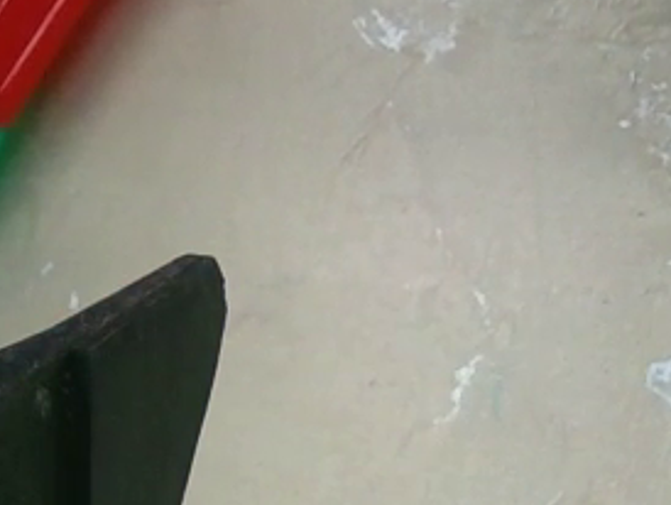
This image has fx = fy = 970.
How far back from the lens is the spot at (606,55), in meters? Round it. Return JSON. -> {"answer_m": 0.31}
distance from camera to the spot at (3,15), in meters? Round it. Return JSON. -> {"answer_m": 0.41}
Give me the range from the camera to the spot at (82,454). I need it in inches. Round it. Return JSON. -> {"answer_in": 4}
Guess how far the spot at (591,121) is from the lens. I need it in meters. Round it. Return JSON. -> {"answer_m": 0.32}
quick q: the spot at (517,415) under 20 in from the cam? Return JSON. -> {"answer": true}
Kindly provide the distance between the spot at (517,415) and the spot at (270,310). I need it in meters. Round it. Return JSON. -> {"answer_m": 0.11}
